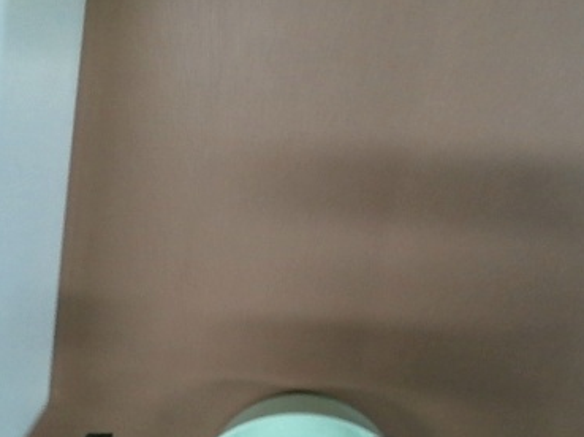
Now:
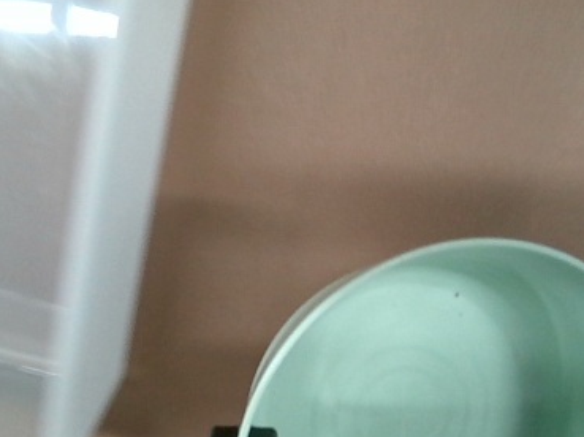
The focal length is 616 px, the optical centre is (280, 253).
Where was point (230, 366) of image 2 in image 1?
[140, 387]
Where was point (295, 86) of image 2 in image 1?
[174, 146]
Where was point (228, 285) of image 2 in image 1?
[133, 318]
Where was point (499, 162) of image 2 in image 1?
[354, 202]
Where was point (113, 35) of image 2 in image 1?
out of view
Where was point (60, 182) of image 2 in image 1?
out of view
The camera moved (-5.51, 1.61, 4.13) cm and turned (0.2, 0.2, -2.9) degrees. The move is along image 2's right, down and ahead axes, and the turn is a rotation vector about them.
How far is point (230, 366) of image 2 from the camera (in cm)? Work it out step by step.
Match in image 1: (140, 387)
Lens distortion: small
Without the rotation = (140, 387) rotated by (-0.2, -0.2, 2.9) degrees = (131, 382)
Parallax in x = 131 - 230 = -99 px
Pixels from centre = 131 - 280 = -149 px
Depth = (focal length * move right - pixels from centre * move ahead) / parallax = (616 * (-5.51) - (-149) * 4.13) / (-99) = (-3394.16 - (-615.37)) / (-99) = -2778.79 / (-99) = 28.1 cm
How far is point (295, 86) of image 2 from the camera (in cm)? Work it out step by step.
Match in image 1: (174, 146)
Lens distortion: small
Without the rotation = (174, 146) rotated by (-0.2, -0.2, 2.9) degrees = (177, 143)
Parallax in x = 177 - 295 = -118 px
Pixels from centre = 177 - 280 = -103 px
Depth = (focal length * move right - pixels from centre * move ahead) / parallax = (616 * (-5.51) - (-103) * 4.13) / (-118) = (-3394.16 - (-425.39)) / (-118) = -2968.77 / (-118) = 25.2 cm
